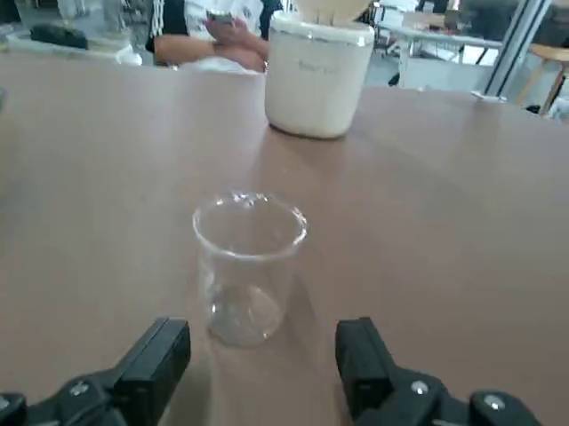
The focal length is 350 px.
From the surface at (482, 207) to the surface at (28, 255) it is 41 centimeters.
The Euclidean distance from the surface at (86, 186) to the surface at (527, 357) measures 36 centimeters.
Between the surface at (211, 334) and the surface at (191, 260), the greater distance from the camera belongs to the surface at (191, 260).
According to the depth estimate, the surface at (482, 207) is 37 centimeters from the camera.
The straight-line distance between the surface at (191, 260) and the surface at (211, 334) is 7 centimeters.
